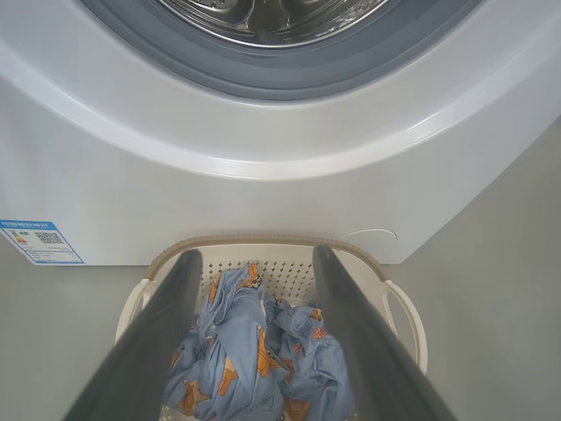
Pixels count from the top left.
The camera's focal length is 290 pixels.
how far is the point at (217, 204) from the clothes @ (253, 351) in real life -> 16.0 cm
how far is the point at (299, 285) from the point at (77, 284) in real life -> 32.4 cm
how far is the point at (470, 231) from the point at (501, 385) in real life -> 28.2 cm
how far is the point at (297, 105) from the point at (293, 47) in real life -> 4.5 cm
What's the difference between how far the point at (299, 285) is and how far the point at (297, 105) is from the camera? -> 17.0 cm
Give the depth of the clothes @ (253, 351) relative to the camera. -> 30.0 cm
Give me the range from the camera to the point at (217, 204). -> 32.0 cm
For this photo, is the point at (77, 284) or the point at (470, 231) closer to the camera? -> the point at (77, 284)
